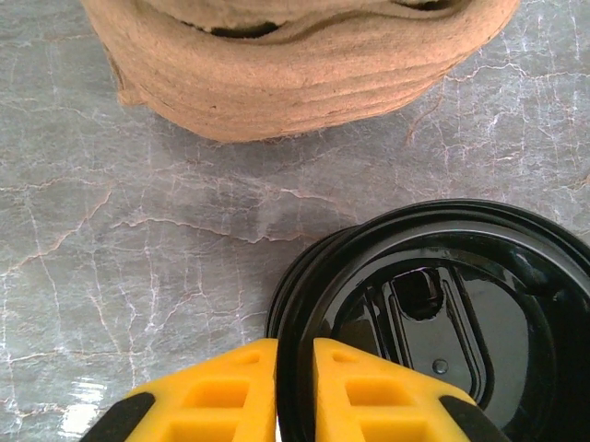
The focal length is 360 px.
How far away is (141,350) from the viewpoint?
14.7 centimetres

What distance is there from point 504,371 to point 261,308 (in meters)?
0.091

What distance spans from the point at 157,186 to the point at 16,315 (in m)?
0.073

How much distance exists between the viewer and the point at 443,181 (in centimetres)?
17.1

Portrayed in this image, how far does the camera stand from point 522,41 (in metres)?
0.179

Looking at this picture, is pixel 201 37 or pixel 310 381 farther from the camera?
pixel 310 381

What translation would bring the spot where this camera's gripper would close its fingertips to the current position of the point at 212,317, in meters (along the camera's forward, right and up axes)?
(0.059, -0.034, -0.005)

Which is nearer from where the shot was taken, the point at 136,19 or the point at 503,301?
the point at 136,19

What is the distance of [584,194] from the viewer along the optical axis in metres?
0.186

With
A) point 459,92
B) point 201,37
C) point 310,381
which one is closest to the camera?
point 201,37

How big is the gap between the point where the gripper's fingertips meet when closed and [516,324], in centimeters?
6.3

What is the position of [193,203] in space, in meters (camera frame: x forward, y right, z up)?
(0.151, -0.040, 0.008)

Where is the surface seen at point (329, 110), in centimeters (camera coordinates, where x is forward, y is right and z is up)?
(9.2, 1.0, 2.8)

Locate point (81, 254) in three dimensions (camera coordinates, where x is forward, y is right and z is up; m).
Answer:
(0.143, -0.083, -0.013)

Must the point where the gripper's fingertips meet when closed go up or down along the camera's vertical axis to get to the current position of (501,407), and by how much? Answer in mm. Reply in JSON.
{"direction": "down", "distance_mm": 18}

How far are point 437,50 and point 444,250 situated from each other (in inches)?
1.95

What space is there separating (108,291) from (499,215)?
0.140 meters

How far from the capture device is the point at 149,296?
0.484 feet

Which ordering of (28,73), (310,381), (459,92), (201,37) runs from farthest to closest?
(459,92)
(28,73)
(310,381)
(201,37)

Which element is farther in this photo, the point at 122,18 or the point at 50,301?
the point at 50,301

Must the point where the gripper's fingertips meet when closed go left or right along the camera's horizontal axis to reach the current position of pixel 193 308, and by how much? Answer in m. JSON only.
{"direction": "left", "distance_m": 0.042}

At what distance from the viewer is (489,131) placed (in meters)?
0.176

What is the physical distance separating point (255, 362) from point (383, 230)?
1.67 inches

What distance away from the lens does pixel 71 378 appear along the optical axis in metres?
0.142

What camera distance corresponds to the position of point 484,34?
79 millimetres

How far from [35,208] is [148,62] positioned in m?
0.101

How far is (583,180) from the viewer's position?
0.186m
